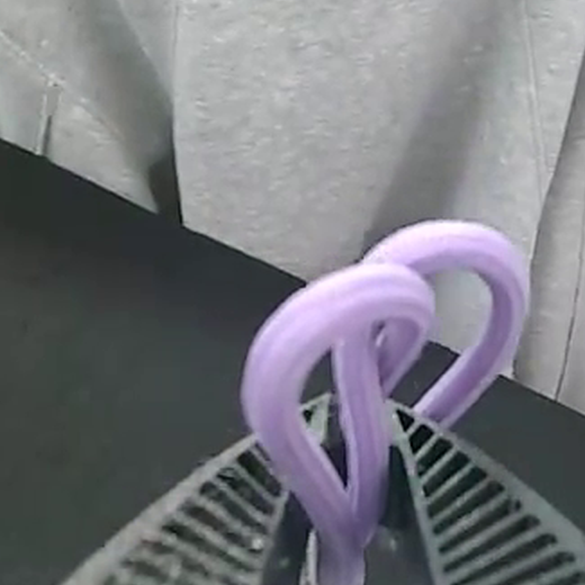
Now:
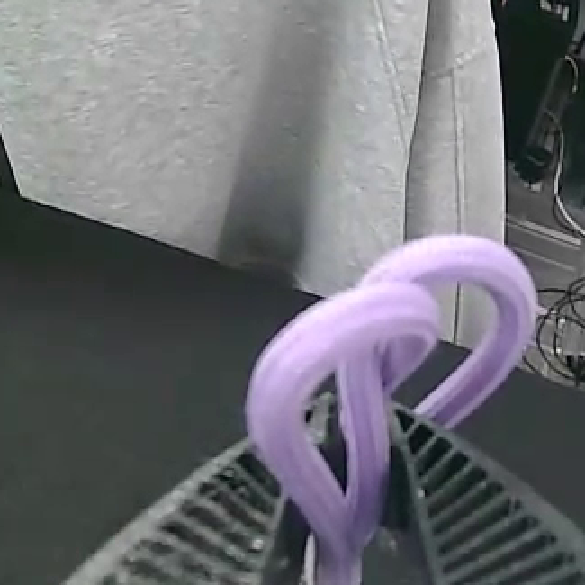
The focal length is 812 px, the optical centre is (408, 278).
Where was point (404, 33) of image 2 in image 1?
[553, 95]
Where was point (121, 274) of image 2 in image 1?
[270, 293]
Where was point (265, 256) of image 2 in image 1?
hidden
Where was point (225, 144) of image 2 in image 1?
[374, 186]
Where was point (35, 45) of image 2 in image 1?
[224, 83]
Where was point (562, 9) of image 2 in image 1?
out of view
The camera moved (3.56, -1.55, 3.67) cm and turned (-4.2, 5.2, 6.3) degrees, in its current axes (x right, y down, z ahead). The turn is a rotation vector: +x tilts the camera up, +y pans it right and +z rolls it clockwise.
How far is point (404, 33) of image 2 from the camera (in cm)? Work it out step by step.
In image 1: (553, 95)
Lens distortion: small
Corrected for the turn = (553, 95) rotated by (4.2, -5.2, -6.3) degrees = (456, 23)
Shift in x = 456 − 404 = 52 px
Pixels from centre = 456 − 408 = 48 px
Depth = (focal length × move right − pixels from centre × move ahead) / shift = (812 × 3.56 − 48 × 3.67) / 52 = (2890.72 − 176.16) / 52 = 2714.56 / 52 = 52.2 cm
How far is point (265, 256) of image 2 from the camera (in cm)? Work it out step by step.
In image 1: hidden, so can't triangulate
Depth by eye ≈ 62.1 cm
